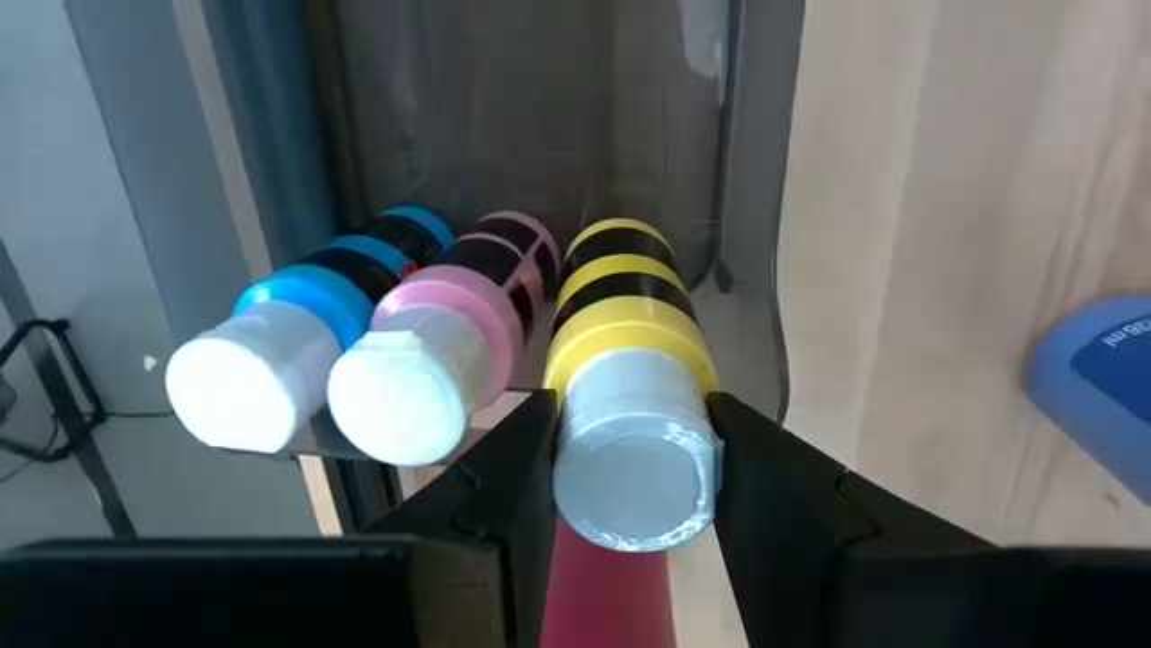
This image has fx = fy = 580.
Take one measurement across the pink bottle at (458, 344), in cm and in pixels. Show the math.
Real size ≈ 3.0 cm
Edges: (394, 289), (506, 384)
Size in the image = √((506 − 394)² + (384 − 289)²) = 147 px
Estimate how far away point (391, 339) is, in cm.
10.1
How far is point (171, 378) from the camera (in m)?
0.107
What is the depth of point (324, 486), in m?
0.232
